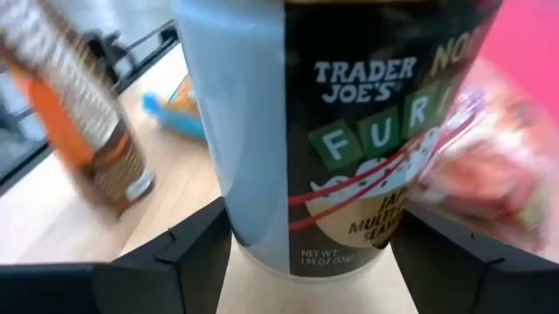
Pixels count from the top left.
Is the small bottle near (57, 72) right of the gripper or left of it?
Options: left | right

left

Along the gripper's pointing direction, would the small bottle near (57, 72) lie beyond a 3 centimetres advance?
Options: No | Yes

No

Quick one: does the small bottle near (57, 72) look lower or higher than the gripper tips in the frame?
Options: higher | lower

higher

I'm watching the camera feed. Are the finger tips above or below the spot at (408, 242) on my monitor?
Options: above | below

above

